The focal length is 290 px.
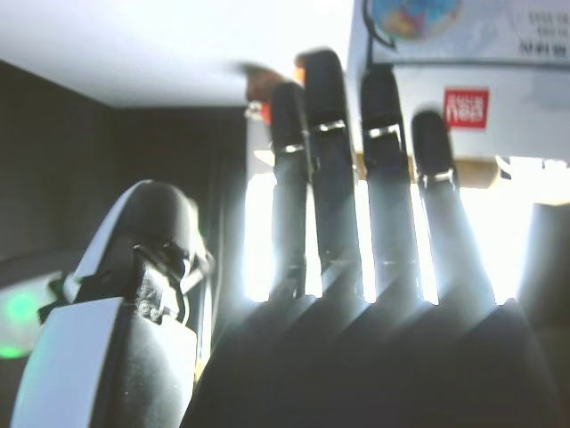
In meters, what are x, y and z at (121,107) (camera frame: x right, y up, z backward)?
(-0.361, 0.230, -0.576)

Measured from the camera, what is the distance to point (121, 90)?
0.502 m

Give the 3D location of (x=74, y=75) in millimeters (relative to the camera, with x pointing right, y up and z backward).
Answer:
(-372, 240, -463)

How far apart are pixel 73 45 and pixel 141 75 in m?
0.086

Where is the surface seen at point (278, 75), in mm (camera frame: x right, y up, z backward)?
(-31, 191, -377)

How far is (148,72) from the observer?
425 mm

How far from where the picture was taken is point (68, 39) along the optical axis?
0.362 meters

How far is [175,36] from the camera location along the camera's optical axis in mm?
328

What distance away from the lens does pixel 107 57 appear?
39.7cm

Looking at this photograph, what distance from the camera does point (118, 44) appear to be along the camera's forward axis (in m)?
0.358

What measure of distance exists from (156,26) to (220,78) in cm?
10.6

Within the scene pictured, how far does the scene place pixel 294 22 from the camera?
0.918 feet

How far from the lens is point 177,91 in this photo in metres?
0.474

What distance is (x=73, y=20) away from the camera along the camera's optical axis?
0.320 meters
